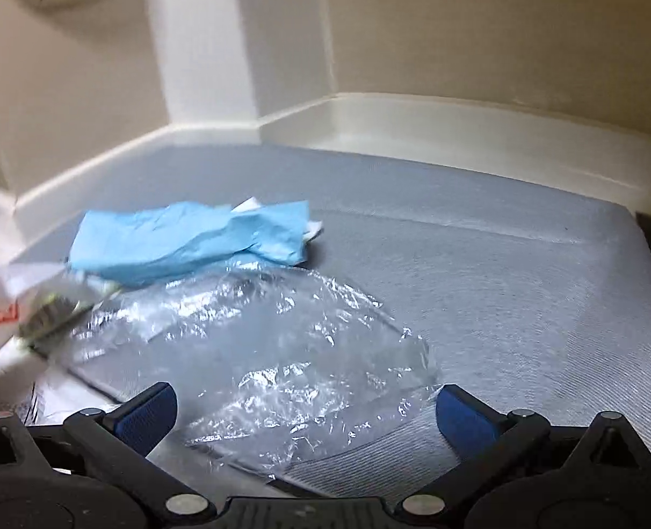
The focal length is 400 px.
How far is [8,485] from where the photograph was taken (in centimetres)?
4.5

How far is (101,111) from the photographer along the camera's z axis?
14.72 inches

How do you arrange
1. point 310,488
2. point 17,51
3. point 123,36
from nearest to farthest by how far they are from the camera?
point 310,488
point 17,51
point 123,36

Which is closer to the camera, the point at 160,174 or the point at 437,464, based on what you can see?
the point at 437,464

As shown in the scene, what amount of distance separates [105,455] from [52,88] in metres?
0.41

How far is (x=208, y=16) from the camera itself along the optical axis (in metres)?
0.35

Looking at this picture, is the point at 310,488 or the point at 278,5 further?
the point at 278,5

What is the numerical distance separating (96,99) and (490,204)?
40.2 cm

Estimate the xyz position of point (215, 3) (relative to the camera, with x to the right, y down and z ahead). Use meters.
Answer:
(-0.107, -0.269, 0.337)

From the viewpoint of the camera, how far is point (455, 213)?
26.3cm

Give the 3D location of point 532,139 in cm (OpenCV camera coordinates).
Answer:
(21.8, -13.4, 36.9)

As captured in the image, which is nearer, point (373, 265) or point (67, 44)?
point (373, 265)

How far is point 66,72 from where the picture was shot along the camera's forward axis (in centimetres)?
32.3

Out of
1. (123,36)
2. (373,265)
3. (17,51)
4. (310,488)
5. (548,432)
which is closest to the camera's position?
(548,432)

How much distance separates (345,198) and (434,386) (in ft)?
0.56

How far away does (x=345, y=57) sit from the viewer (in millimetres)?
445

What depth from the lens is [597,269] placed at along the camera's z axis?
193 mm

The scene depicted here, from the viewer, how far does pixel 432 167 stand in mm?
319

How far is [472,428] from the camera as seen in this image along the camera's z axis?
10.0 cm

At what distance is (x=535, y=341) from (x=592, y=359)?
0.03 metres

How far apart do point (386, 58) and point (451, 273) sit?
32.0 centimetres

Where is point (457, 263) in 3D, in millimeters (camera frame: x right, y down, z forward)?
(75, -1, 219)

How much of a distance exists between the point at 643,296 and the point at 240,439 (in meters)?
0.21
